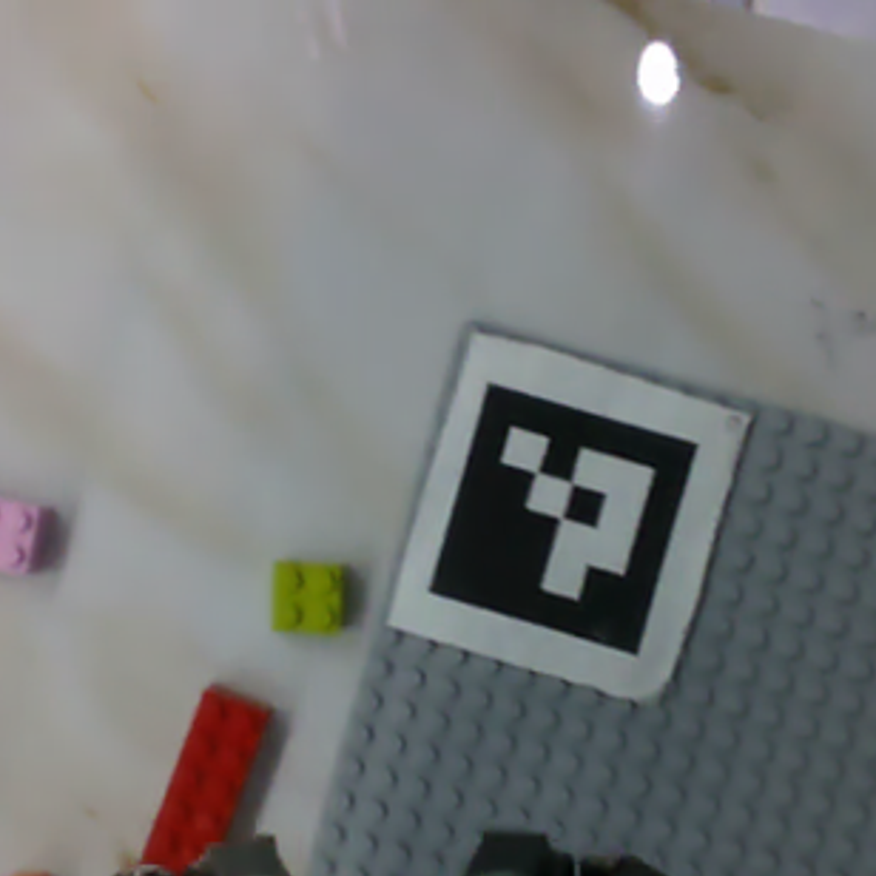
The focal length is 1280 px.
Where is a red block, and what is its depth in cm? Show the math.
Position in the image: (231, 720)
Opposite edges: (173, 771), (240, 796)
Apparent size = √((240 − 173)² + (796 − 771)²) = 72 px
Physical size ≈ 1.6 cm
Depth = focal length × physical size ÷ apparent size = 1280 × 1.6 ÷ 72 = 28.4 cm
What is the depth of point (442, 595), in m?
0.297
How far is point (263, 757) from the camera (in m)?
0.301
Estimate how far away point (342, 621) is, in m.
0.301
